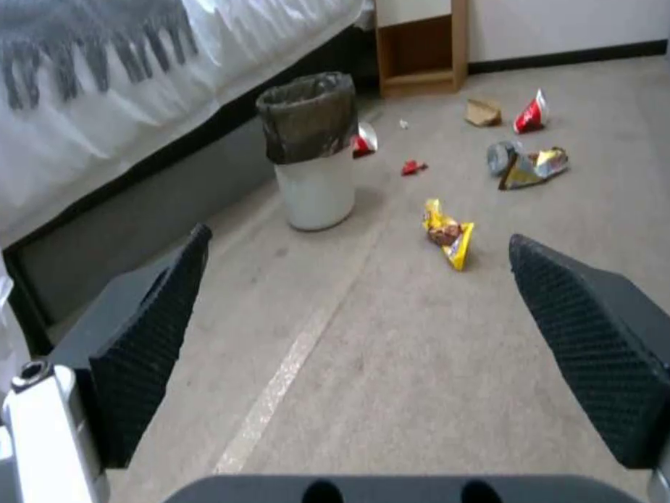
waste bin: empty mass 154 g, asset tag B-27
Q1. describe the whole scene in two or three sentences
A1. A gripper's two dark, textured fingers frame a bedroom floor with pale grey carpet. Crumpled wrappers and other litter are scattered near a lined waste bin. A bed with white bedding is on the left, and part of a wooden cabinet is at the back.

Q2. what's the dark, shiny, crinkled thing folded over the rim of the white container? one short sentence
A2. It's a dark plastic bin liner.

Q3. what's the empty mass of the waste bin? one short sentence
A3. The waste bin has an empty mass of 154 g.

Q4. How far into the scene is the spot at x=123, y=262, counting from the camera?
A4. 0.94 m

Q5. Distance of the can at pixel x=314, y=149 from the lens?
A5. 0.83 m

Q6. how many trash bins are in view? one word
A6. One

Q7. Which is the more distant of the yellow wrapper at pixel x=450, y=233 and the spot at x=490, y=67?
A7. The spot at x=490, y=67

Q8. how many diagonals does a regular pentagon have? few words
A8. Five diagonals

